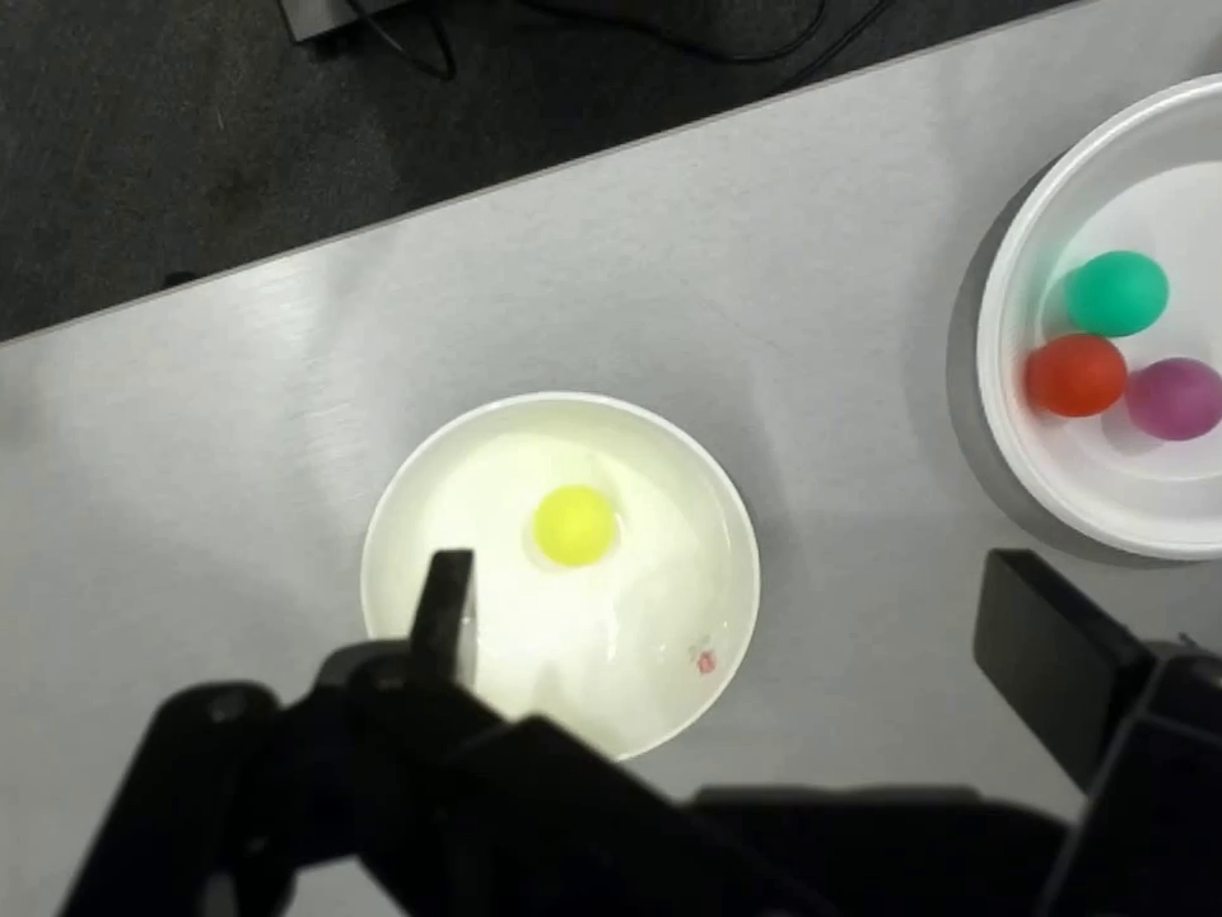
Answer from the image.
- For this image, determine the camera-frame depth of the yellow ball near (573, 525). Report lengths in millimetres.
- 445 millimeters
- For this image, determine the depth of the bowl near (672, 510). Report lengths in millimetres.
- 458 millimeters
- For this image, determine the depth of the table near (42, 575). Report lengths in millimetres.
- 497 millimeters
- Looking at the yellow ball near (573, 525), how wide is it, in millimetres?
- 41 millimeters
